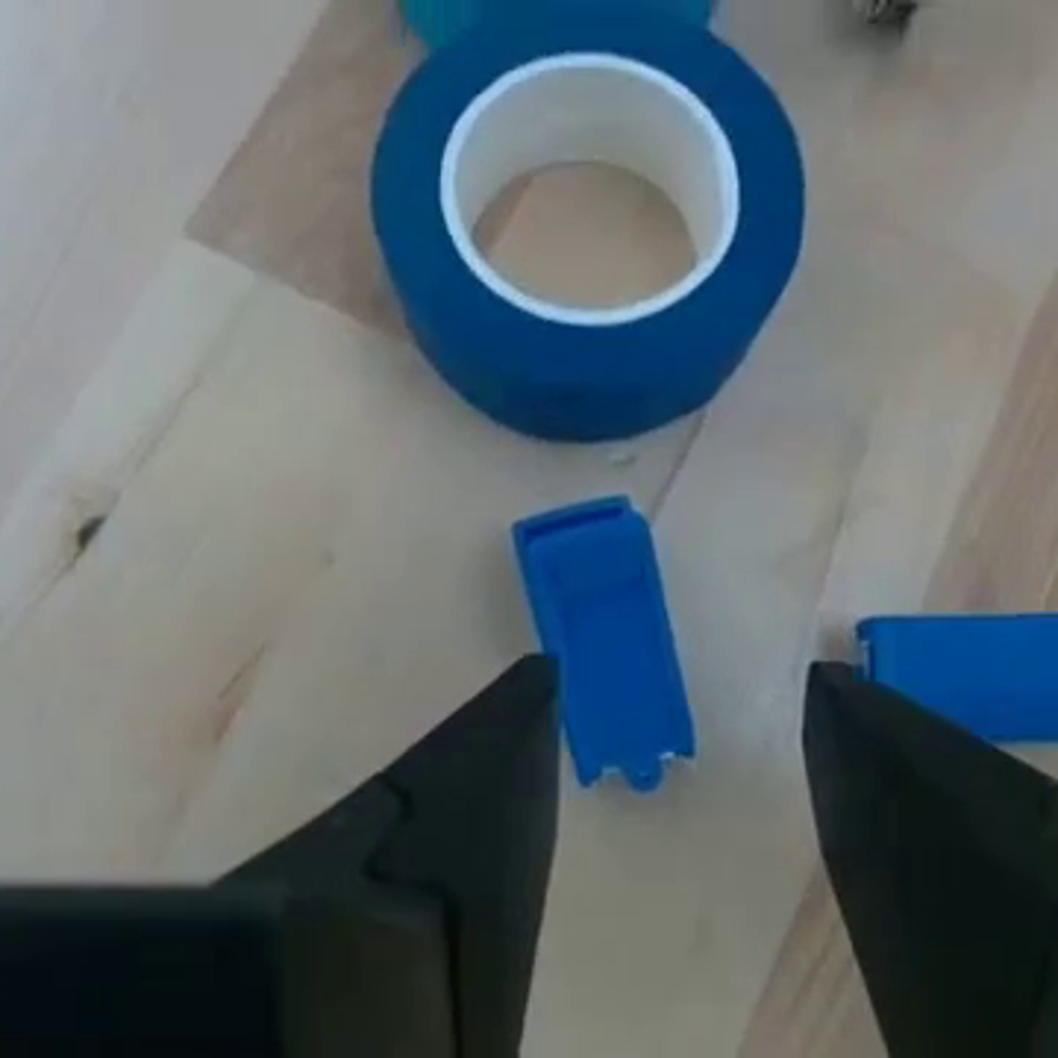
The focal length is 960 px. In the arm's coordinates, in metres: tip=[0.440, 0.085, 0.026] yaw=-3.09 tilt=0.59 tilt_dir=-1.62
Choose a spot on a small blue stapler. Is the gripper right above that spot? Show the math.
Small blue stapler: pixel (601, 639)
Spot straight below the gripper: (662, 703)
Error right in the image ≈ -0.009 m
Error up in the image ≈ 0.007 m
Image right, in the arm's axes = (cos(yaw), sin(yaw)) = (cos(-3.09), sin(-3.09)) = (-0.999, -0.052)
Image up, in the arm's axes = (-sin(yaw), cos(yaw)) = (0.052, -0.999)
Move = error right * image right + error up * image up = -0.009 * (-0.999, -0.052) + 0.007 * (0.052, -0.999) = (0.009, -0.007) m
Goal = tip + move = (0.440, 0.085) + (0.009, -0.007) = (0.449, 0.078) m
Distance to move = sqrt(0.009^2 + (-0.007)^2) = 0.011 m
Lined up (within 0.02 m)? 0.011 < 0.02, so yes
